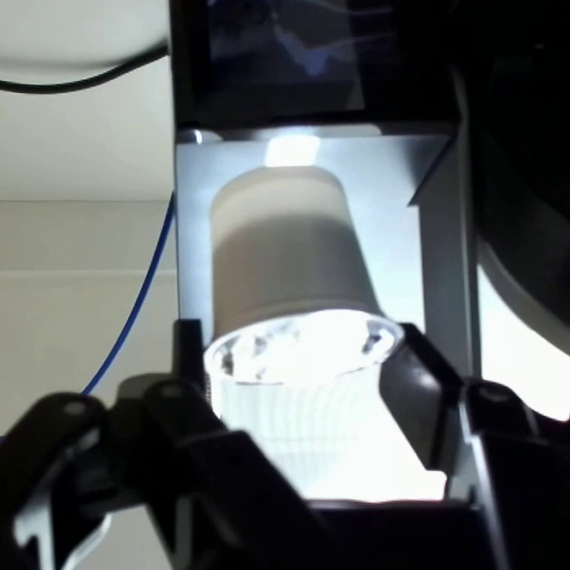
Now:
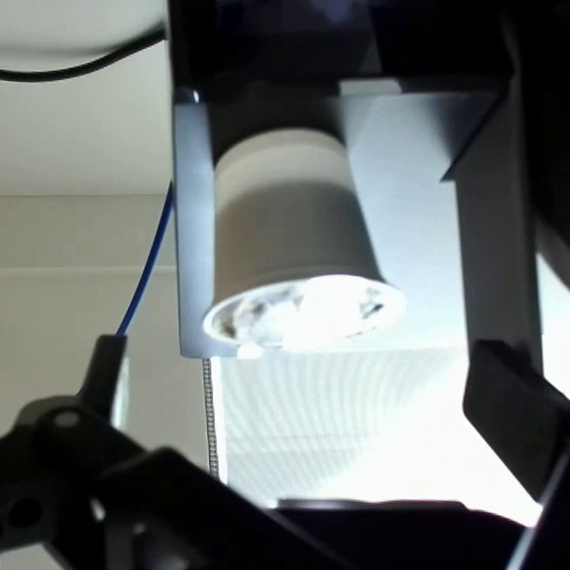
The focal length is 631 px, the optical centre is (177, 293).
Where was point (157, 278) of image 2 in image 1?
[157, 285]
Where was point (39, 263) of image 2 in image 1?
[46, 265]
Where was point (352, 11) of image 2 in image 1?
[328, 65]
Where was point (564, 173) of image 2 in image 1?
[504, 207]
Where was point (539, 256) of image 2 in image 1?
[480, 272]
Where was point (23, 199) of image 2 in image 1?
[31, 204]
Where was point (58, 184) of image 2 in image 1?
[65, 189]
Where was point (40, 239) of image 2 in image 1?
[47, 242]
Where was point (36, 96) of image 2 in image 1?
[45, 107]
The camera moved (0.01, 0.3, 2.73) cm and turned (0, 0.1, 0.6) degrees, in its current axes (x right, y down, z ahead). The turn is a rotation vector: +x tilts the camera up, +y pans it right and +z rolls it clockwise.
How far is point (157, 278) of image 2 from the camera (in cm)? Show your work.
Match in image 1: (157, 285)
Lens distortion: small
Without the rotation = (157, 285) rotated by (0, -0.1, -0.6) degrees = (156, 285)
Shift in y = 285 - 278 = 7 px, too small to triangulate
Depth by eye ≈ 80.2 cm
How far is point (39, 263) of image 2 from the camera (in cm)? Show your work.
Match in image 1: (46, 265)
Lens distortion: small
Without the rotation = (46, 265) rotated by (0, -0.1, -0.6) degrees = (45, 266)
Shift in x = 45 - 39 = 6 px, too small to triangulate
Depth by eye ≈ 78.2 cm
